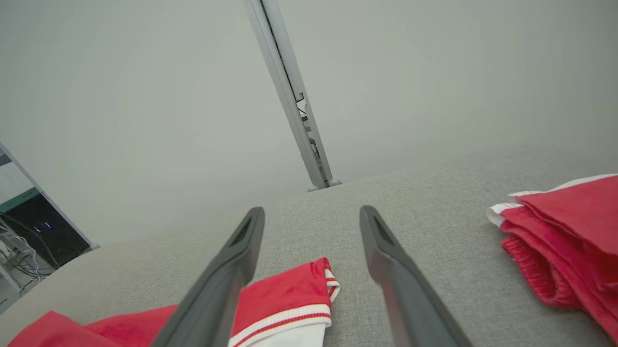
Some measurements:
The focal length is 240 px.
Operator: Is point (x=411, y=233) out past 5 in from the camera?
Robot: Yes
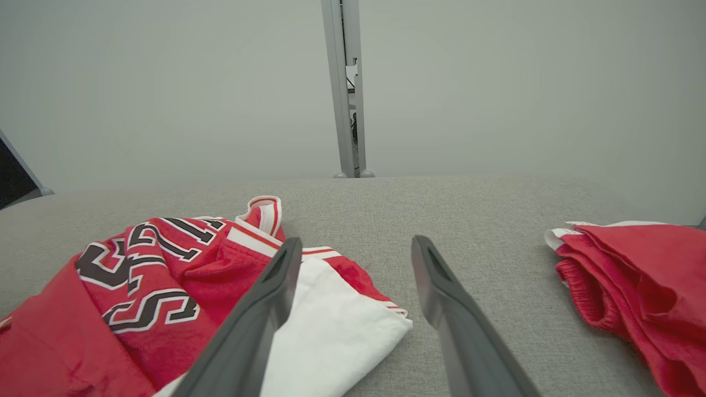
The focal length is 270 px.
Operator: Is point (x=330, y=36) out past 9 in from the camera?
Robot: Yes
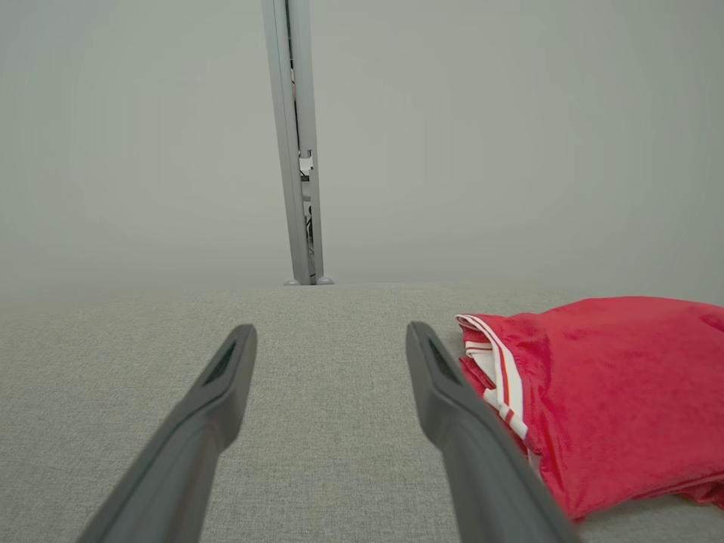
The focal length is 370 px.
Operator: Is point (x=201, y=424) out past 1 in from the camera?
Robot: Yes
